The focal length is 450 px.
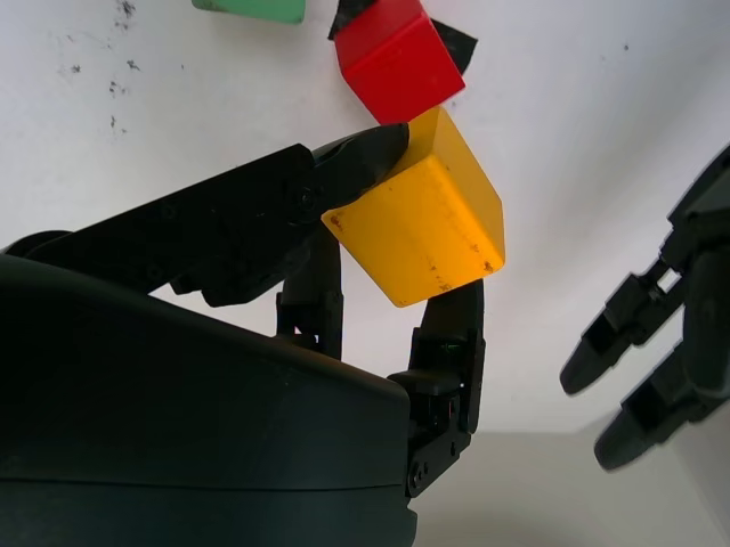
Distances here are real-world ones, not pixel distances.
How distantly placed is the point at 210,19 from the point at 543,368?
60.6 centimetres

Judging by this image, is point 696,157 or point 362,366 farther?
point 362,366

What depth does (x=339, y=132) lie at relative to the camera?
300 mm

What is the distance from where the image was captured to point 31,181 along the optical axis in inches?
11.57

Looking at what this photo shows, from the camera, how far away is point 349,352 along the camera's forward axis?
53.7 centimetres

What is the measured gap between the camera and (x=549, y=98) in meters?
0.30

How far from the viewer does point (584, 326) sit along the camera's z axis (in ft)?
1.86

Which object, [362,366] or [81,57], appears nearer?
[81,57]

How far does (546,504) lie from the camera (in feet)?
2.93

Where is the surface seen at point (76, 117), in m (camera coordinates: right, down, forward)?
(-0.178, -0.094, 0.266)

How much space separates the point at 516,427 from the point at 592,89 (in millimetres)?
722

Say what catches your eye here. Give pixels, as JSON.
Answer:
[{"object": "yellow block", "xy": [421, 223]}]

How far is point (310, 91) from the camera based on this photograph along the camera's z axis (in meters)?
0.27

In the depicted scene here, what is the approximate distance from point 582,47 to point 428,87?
11.8 centimetres

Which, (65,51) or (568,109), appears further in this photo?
(568,109)

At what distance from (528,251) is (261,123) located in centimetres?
27.2

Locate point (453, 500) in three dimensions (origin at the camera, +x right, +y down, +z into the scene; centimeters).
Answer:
(14.7, 42.1, 83.0)

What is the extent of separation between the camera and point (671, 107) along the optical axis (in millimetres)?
317
